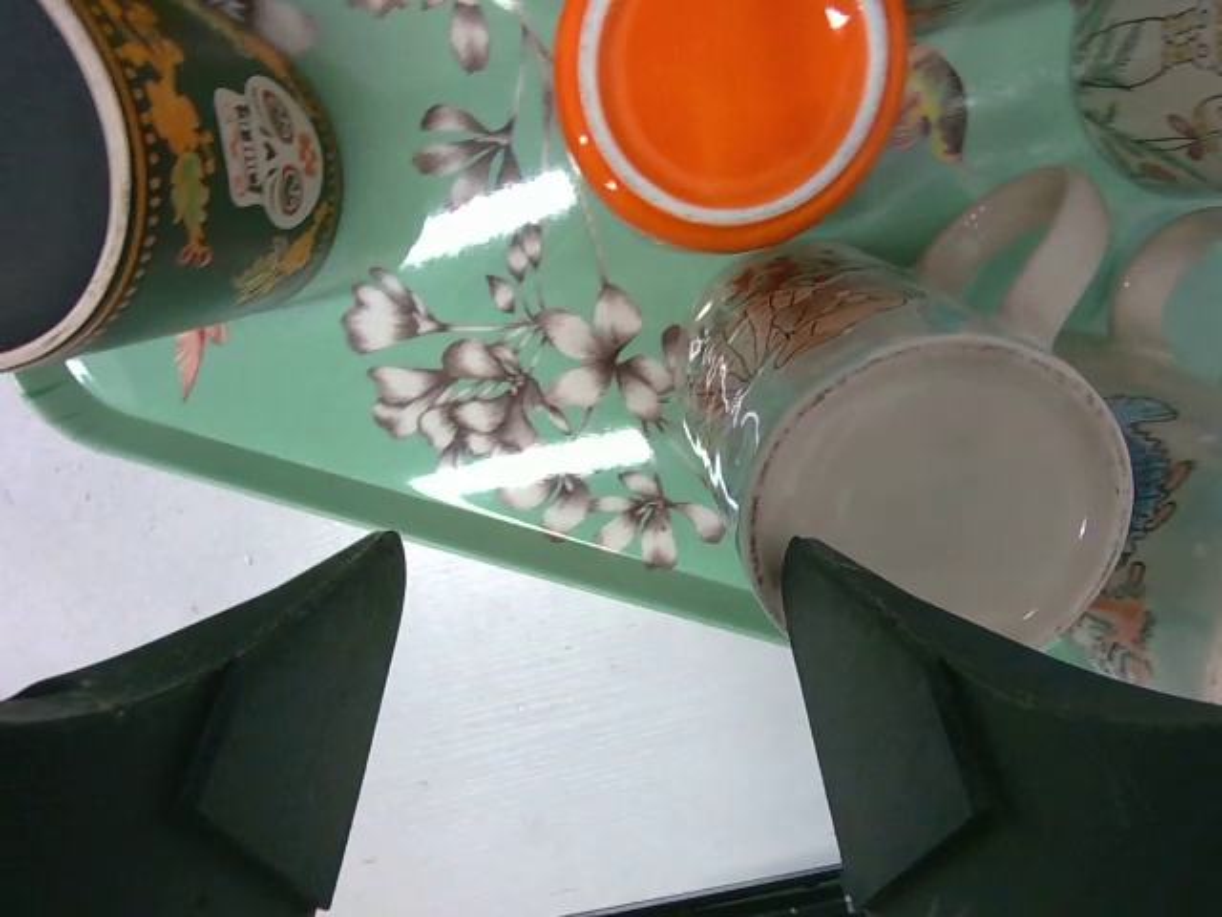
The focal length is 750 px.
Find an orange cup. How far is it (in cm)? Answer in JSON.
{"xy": [726, 86], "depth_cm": 17.2}
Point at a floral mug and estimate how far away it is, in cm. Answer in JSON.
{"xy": [917, 461], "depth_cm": 14.7}
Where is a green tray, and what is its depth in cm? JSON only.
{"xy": [384, 501], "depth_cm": 29.8}
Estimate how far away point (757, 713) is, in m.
0.33
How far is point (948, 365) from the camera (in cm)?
13.9
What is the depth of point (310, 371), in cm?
28.6
